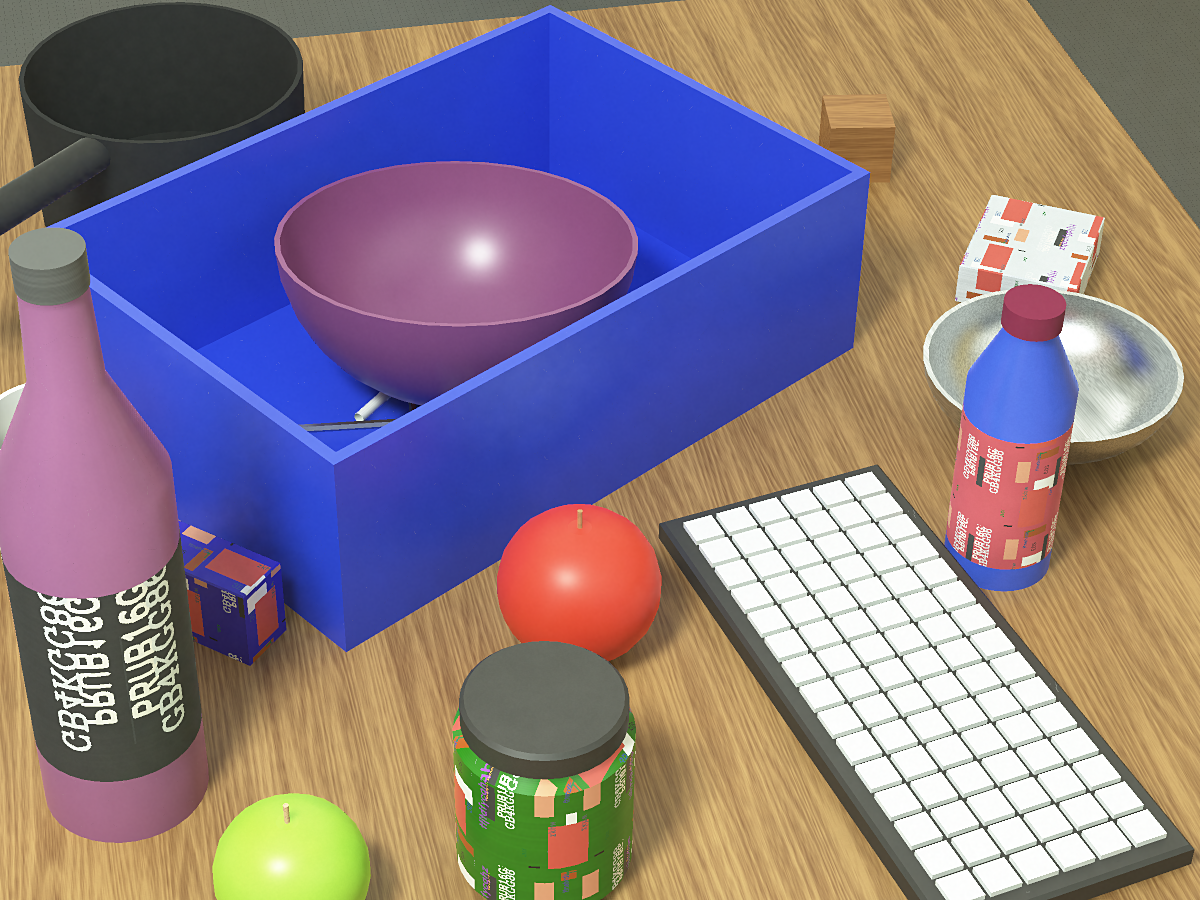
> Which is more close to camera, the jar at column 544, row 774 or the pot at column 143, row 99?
The jar.
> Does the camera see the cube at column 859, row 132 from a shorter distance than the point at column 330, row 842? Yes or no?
No.
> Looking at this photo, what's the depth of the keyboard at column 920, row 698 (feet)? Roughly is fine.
4 feet.
